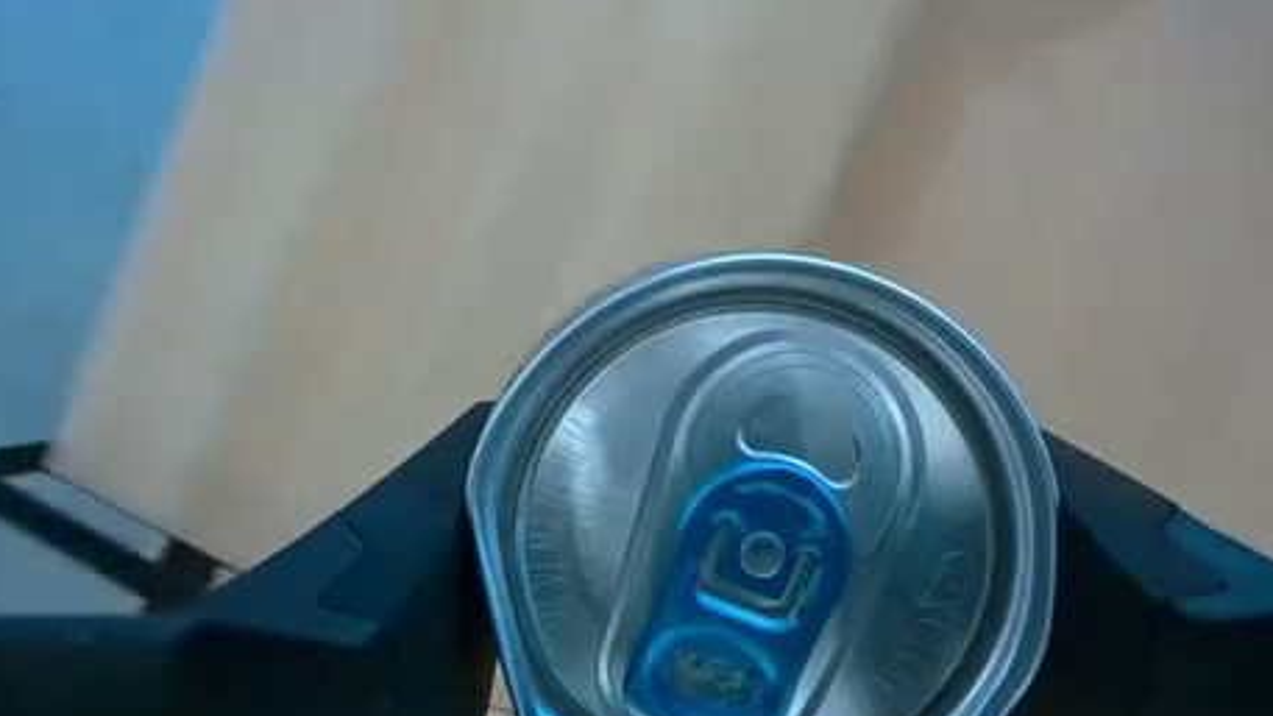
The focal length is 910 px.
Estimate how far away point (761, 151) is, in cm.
25.1
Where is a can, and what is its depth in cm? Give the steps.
Pixel: (759, 486)
Endpoints: (472, 512), (1054, 512)
Apparent size = 1054 − 472 = 582 px
Real size ≈ 4.9 cm
Depth = focal length × real size ÷ apparent size = 910 × 4.9 ÷ 582 = 7.7 cm
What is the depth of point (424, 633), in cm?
7.0
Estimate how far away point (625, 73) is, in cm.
25.8
